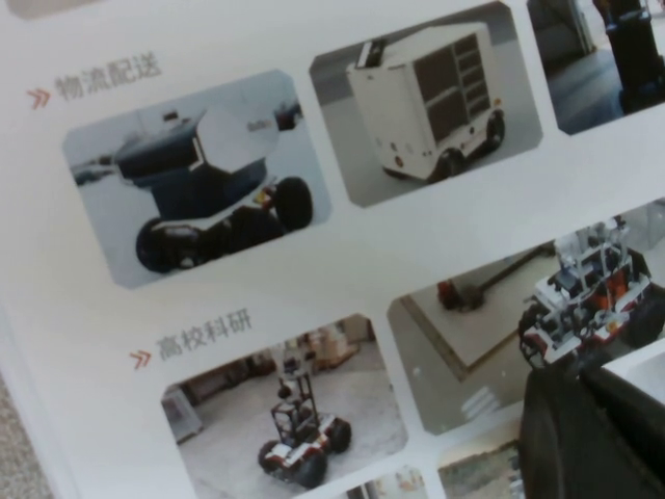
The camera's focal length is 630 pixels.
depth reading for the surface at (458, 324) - 0.12 m
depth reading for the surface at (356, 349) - 0.12 m
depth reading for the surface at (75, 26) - 0.11 m
